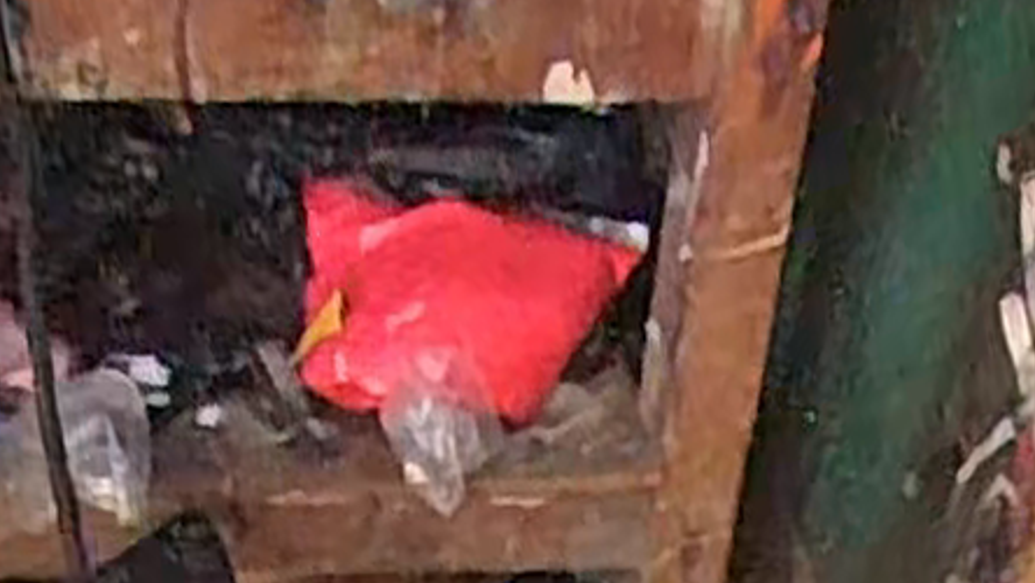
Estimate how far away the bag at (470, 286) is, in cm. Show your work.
Edge pixels: (304, 207), (640, 263)
Real size ~ 13.2 cm
Apparent size = sqrt((640 - 304)**2 + (263 - 207)**2) = 341 px
Focal length ~ 1820 px
Distance from the camera = focal length * real size / apparent size = 1820 * 13.2 / 341 = 70.5 cm
